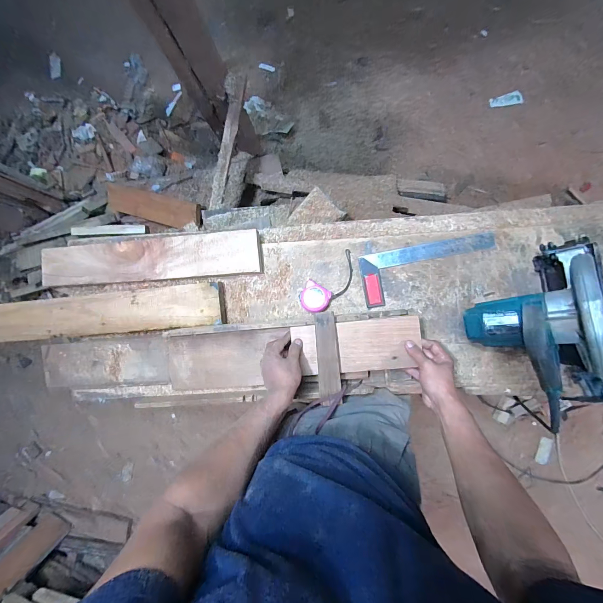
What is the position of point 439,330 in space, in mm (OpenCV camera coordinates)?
(319, 67, 702)

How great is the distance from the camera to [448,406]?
518mm

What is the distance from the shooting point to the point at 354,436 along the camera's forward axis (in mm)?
547

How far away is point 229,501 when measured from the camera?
0.384 m

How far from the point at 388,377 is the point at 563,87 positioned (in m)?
1.726

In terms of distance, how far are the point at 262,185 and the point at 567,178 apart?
59.35 inches

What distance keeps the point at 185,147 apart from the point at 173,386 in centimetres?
136.8

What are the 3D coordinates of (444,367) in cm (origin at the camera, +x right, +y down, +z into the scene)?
(26.5, 12.3, 56.3)

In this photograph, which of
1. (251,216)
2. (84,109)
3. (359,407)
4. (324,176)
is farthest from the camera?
(84,109)

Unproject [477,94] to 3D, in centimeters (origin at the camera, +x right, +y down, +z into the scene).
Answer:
(88.6, -103.9, 152.9)

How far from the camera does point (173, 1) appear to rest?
0.695 meters

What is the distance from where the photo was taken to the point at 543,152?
1.504 meters

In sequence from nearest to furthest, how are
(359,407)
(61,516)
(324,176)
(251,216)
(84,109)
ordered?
(359,407) < (251,216) < (324,176) < (61,516) < (84,109)

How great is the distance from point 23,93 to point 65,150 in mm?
544

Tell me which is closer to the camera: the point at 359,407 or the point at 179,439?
the point at 359,407

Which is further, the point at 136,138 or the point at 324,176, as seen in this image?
the point at 136,138

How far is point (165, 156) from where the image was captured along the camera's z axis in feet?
5.168

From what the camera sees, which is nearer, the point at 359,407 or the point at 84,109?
the point at 359,407

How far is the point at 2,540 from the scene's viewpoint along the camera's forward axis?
1.346 metres

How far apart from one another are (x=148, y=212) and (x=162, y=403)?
2.821ft

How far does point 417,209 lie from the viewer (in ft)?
3.905

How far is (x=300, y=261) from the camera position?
2.463 feet

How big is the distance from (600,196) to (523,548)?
1.850 meters
